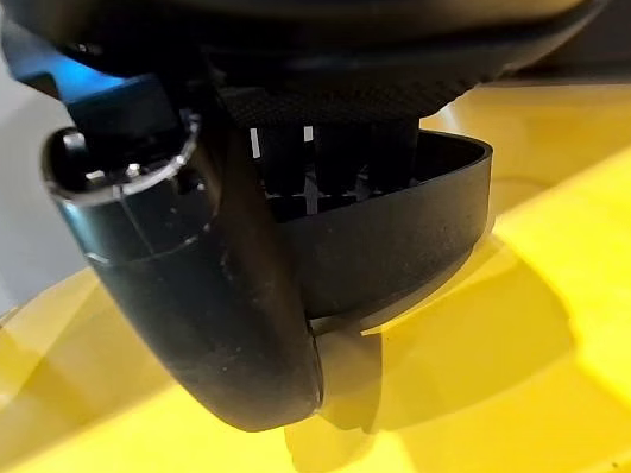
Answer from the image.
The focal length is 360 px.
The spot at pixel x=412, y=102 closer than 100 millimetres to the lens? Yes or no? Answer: yes
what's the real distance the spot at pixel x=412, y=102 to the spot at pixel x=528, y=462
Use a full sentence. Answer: The direct distance between the spot at pixel x=412, y=102 and the spot at pixel x=528, y=462 works out to 7.7 centimetres.
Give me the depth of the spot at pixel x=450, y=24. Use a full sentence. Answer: The camera sees the spot at pixel x=450, y=24 at a depth of 5.1 centimetres.
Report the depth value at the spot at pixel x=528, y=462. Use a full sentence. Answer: The range from the camera to the spot at pixel x=528, y=462 is 7.5 centimetres.
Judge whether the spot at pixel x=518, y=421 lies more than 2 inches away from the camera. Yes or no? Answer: yes
